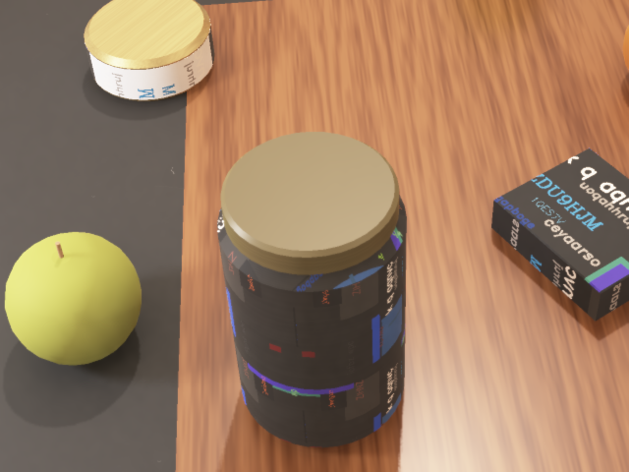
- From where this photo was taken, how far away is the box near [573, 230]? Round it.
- 66 cm.
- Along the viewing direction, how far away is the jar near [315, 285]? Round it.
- 51 cm.
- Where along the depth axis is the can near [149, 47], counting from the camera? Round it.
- 78 cm.
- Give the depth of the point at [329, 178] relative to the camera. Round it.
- 53 cm.
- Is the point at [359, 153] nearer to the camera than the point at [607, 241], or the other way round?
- The point at [359, 153].
